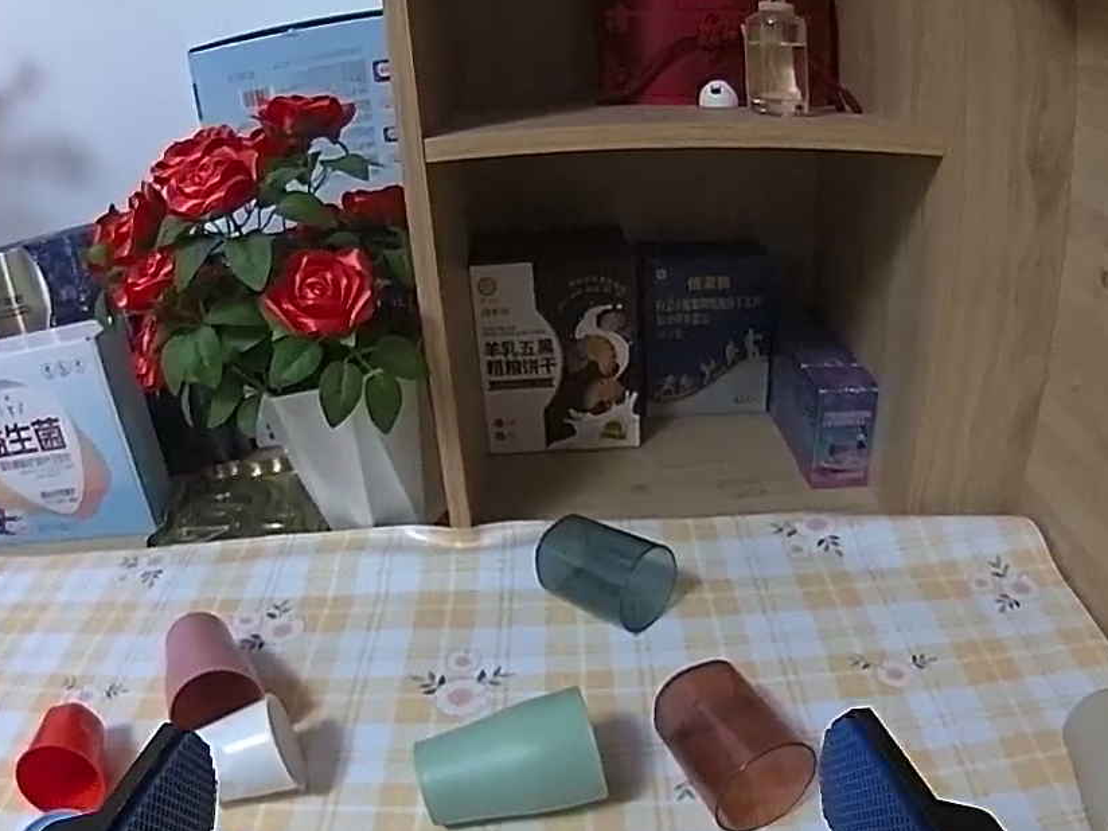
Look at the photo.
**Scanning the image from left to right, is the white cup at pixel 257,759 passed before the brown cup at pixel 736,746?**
Yes

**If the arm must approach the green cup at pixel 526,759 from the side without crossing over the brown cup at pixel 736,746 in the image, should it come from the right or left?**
Left

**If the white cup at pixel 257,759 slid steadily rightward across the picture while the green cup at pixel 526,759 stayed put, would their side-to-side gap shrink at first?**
Yes

